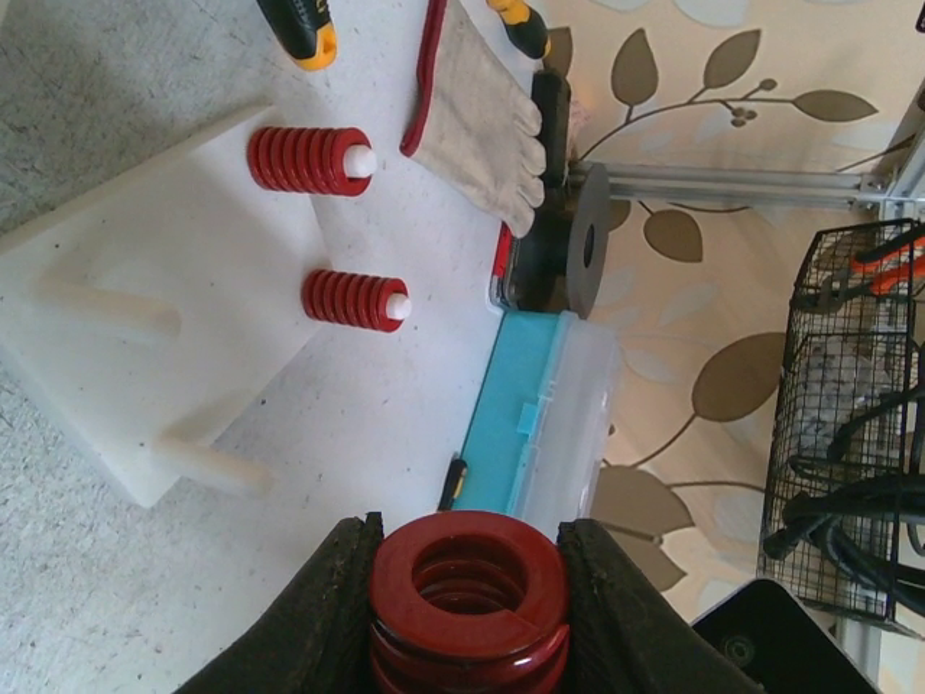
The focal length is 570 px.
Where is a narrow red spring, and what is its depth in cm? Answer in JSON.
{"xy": [370, 302], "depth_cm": 29.7}
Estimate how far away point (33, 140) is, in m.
0.195
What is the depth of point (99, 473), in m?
0.235
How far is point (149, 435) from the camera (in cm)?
23.9
